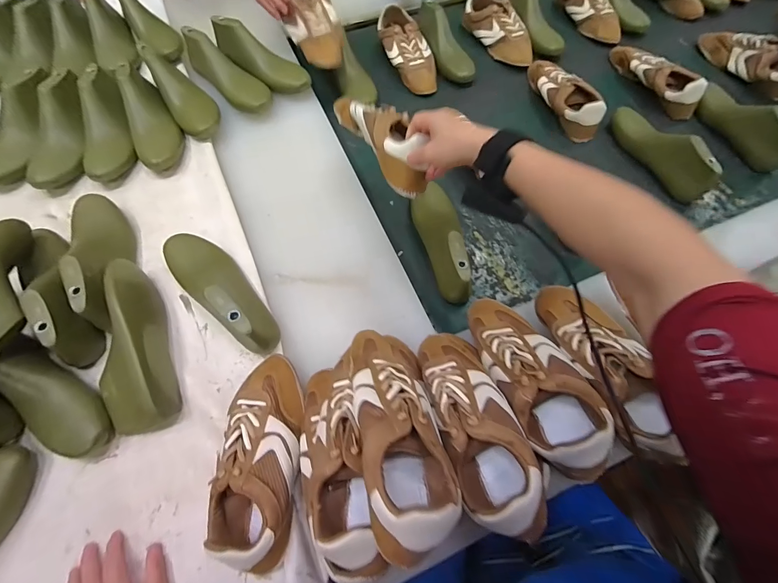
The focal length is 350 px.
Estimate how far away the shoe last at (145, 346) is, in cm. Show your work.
Edges: (116, 259), (148, 432)
Physical size across the line of sight ≈ 24.5 cm
Size in pixels = √((148 − 116)² + (432 − 259)²) = 176 px
Depth = focal length × physical size ÷ size in pixels = 350 × 24.5 ÷ 176 = 48.7 cm
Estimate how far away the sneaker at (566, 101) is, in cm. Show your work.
Edges: (536, 60), (592, 138)
Physical size across the line of sight ≈ 20.7 cm
Size in pixels = √((592 − 536)² + (138 − 60)²) = 96 px
Depth = focal length × physical size ÷ size in pixels = 350 × 20.7 ÷ 96 = 75.5 cm
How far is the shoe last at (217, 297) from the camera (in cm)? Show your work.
Edges: (169, 237), (278, 344)
Physical size across the line of sight ≈ 22.5 cm
Size in pixels = √((278 − 169)² + (344 − 237)²) = 153 px
Depth = focal length × physical size ÷ size in pixels = 350 × 22.5 ÷ 153 = 51.5 cm
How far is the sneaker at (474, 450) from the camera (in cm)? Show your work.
Edges: (454, 335), (523, 540)
Physical size across the line of sight ≈ 25.2 cm
Size in pixels = √((523 − 454)² + (540 − 335)²) = 216 px
Depth = focal length × physical size ÷ size in pixels = 350 × 25.2 ÷ 216 = 40.8 cm
